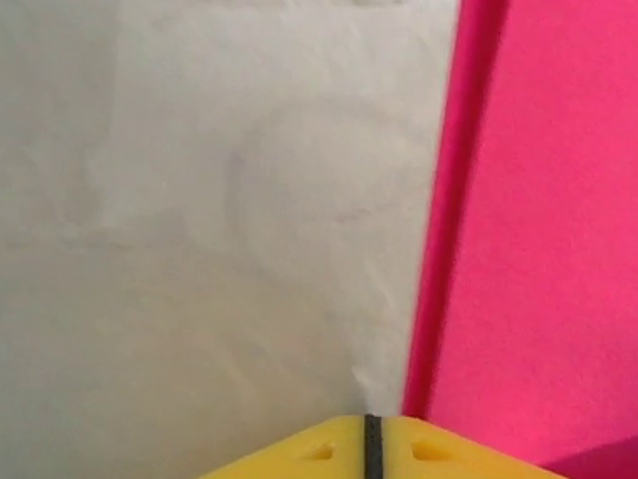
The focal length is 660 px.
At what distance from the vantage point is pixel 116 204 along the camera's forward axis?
0.074 metres

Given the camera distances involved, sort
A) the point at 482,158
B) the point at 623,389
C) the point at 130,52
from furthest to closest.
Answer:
the point at 623,389, the point at 482,158, the point at 130,52

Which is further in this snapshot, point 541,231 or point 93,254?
point 541,231

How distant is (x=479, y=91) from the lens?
3.61 inches

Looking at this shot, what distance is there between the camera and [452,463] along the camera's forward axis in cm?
7.5

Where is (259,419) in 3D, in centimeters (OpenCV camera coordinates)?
(-0.8, 2.3, 8.8)

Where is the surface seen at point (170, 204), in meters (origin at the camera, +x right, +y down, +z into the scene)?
(-0.017, -0.004, 0.076)

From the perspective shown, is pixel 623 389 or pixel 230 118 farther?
pixel 623 389

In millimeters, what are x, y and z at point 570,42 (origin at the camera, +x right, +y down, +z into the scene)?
(39, -30, 97)

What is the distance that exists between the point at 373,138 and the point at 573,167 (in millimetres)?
38

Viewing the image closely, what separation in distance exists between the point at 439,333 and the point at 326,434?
24 mm

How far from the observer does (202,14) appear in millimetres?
73

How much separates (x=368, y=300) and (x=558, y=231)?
1.42 inches

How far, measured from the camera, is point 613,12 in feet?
0.326

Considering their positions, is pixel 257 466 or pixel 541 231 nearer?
pixel 257 466

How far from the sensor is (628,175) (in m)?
0.109

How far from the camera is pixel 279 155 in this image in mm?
81

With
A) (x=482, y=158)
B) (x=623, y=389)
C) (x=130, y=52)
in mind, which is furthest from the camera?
(x=623, y=389)

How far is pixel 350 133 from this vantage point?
0.084m

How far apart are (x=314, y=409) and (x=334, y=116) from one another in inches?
1.56

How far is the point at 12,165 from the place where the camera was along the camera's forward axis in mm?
68

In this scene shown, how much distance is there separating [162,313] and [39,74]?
0.029m

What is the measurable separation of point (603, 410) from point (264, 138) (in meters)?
0.084
